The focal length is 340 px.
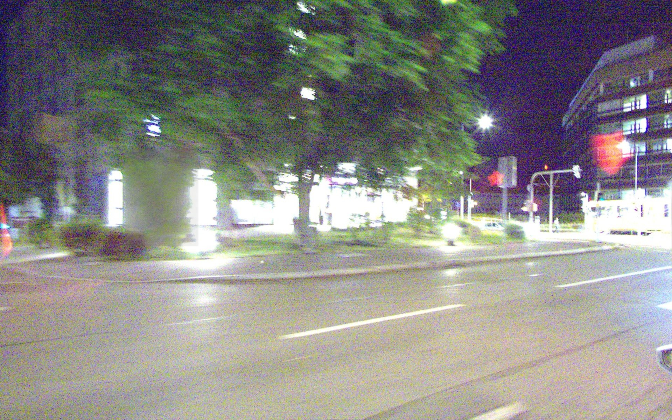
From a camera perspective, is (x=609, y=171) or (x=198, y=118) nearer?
(x=198, y=118)

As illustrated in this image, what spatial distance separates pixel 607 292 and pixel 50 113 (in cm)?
3834

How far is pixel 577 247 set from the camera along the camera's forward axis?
14111 mm

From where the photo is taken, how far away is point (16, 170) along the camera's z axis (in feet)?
66.7

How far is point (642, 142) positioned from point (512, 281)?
70.4 meters

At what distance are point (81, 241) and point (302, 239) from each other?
8337 mm

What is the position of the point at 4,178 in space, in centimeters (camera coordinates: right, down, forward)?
(-1995, -194, 2058)

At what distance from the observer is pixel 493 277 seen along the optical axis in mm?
7337

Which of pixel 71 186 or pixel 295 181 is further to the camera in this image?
pixel 71 186

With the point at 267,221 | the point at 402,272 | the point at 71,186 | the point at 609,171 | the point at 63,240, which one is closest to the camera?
the point at 402,272

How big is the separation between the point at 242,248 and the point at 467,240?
8941 mm

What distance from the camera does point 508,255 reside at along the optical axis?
444 inches

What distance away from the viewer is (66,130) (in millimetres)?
26804

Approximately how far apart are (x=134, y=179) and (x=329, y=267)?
1691cm

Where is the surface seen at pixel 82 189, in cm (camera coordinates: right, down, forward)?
(-1867, -160, 2510)

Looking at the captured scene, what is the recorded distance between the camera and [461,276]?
297 inches

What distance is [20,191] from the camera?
21.4 metres

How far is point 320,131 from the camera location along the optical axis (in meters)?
10.5

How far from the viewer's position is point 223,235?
15950mm

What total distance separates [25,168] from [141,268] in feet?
67.4

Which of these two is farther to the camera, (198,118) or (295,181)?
(295,181)

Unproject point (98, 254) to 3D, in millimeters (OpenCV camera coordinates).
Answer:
(-7488, 1254, 10757)

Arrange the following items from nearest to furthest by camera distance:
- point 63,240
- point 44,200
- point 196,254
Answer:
point 196,254 < point 63,240 < point 44,200
